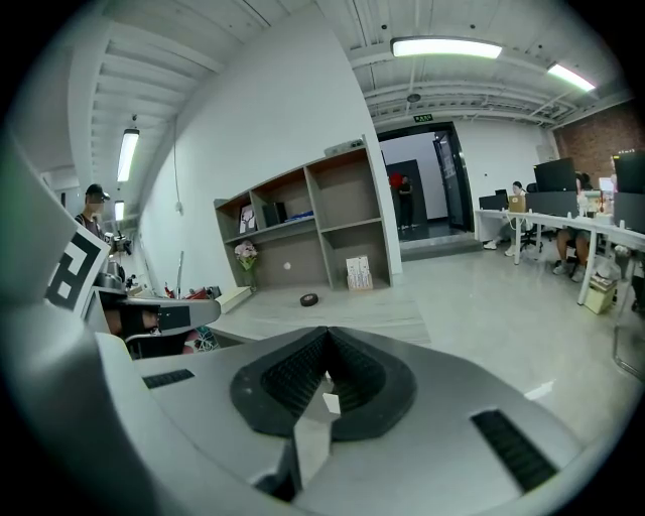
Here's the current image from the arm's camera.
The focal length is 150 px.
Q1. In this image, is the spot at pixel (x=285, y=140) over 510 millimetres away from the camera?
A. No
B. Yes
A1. B. Yes

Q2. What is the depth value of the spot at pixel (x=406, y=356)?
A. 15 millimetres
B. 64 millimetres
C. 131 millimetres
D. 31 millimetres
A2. B. 64 millimetres

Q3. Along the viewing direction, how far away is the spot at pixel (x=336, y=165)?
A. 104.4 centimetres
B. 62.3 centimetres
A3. B. 62.3 centimetres

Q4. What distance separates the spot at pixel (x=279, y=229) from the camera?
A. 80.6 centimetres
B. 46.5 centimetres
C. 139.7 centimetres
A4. A. 80.6 centimetres

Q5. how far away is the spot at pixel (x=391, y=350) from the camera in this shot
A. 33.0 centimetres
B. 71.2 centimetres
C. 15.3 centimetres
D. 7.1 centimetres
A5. D. 7.1 centimetres

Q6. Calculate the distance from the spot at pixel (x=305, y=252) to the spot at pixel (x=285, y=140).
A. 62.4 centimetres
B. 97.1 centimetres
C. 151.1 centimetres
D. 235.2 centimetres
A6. A. 62.4 centimetres

